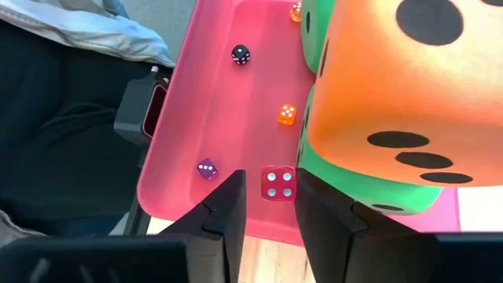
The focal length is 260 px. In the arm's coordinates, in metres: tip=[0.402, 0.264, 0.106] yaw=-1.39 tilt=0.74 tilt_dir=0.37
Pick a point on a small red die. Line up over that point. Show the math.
Small red die: pixel (277, 183)
Spot straight below the gripper: (274, 184)
Offset right in the picture: about 0.001 m
Offset up in the picture: about 0.000 m
Picture right, in the arm's axes = (cos(yaw), sin(yaw)) = (cos(-1.39), sin(-1.39)) = (0.180, -0.984)
Picture up, in the arm's axes = (-sin(yaw), cos(yaw)) = (0.984, 0.180)
Move = offset right * picture right + offset up * picture up = 0.001 * (0.180, -0.984) + 0.000 * (0.984, 0.180) = (0.000, -0.001) m
Target = tip + move = (0.402, 0.264) + (0.000, -0.001) = (0.402, 0.263) m
Distance to move = sqrt(0.000^2 + (-0.001)^2) = 0.001 m
Lined up before moving (within 0.02 m)? 0.001 < 0.02, so yes
